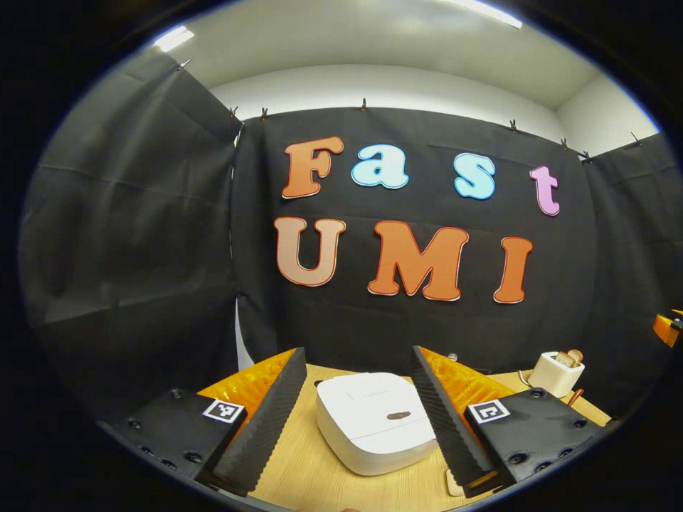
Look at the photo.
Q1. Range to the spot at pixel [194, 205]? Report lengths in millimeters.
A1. Approx. 736 mm

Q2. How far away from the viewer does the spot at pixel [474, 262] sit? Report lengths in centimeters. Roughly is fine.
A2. Approx. 75 cm

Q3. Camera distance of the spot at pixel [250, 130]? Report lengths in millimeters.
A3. Approx. 1007 mm

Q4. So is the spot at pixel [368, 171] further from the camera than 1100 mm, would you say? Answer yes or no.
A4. No

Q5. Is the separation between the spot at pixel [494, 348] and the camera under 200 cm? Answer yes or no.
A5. Yes

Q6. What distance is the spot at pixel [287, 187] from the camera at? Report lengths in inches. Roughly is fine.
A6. Approx. 36 in

